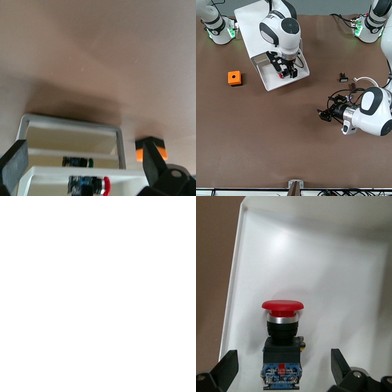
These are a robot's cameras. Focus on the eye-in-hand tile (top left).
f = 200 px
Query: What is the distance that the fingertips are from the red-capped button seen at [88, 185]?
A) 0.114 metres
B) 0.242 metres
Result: B
